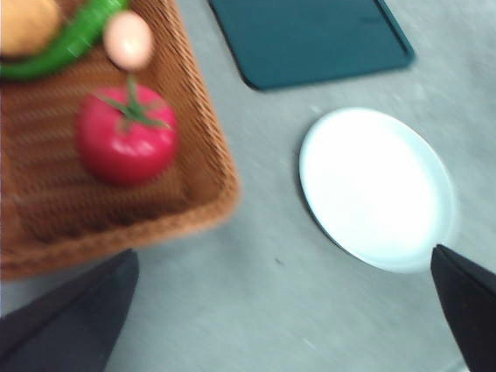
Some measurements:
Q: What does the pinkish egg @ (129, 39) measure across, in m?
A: 0.048 meters.
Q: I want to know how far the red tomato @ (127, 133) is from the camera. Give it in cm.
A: 30.2 centimeters.
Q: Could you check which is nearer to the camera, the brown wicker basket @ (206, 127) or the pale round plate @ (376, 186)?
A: The brown wicker basket.
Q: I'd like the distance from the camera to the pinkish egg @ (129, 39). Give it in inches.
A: 14.9 inches.
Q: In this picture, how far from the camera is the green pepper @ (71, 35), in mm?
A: 372 millimeters.
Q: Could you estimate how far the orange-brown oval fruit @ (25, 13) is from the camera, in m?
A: 0.328 meters.
